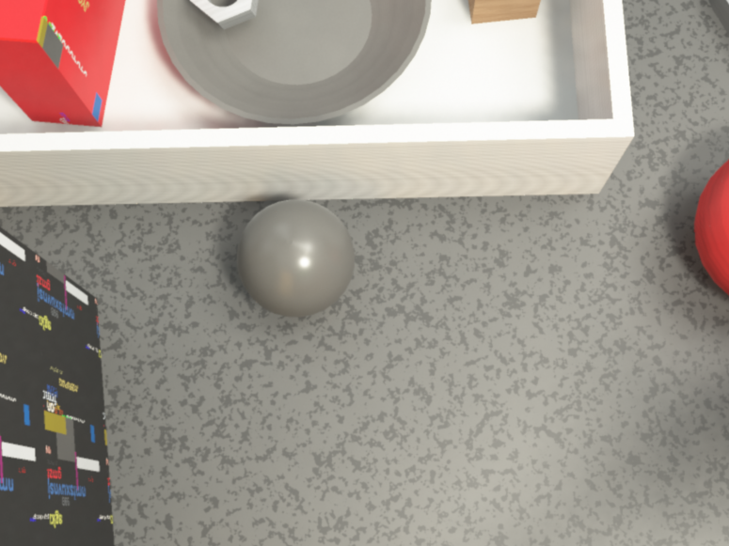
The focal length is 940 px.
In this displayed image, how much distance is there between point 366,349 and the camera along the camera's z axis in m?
0.469

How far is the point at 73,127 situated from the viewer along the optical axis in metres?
0.502

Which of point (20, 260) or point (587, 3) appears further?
point (587, 3)

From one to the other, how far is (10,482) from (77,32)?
22.6cm

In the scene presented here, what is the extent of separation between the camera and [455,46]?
19.95 inches

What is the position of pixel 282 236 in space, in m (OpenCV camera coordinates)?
(-0.037, -0.017, 0.427)

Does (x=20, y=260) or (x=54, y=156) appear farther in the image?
(x=54, y=156)

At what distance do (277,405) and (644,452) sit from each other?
17.9cm

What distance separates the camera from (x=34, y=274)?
0.393m

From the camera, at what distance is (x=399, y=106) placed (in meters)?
0.499

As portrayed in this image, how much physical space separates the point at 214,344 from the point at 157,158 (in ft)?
0.327

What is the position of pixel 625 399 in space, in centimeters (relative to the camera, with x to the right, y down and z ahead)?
(12.7, 6.2, 45.9)

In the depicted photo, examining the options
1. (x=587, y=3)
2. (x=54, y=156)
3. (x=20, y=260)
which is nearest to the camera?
(x=20, y=260)

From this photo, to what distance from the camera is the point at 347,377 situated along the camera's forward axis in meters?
0.466

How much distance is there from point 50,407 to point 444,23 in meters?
0.285

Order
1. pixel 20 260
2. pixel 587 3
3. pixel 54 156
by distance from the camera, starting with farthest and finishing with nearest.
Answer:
pixel 587 3
pixel 54 156
pixel 20 260

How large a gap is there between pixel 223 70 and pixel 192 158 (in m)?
0.083

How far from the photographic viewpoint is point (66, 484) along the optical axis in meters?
0.394

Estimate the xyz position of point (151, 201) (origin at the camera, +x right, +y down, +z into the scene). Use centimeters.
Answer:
(-11.1, -3.7, 49.0)

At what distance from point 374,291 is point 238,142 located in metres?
0.108

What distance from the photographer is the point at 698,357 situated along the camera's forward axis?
0.463 m

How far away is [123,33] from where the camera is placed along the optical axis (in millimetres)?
516
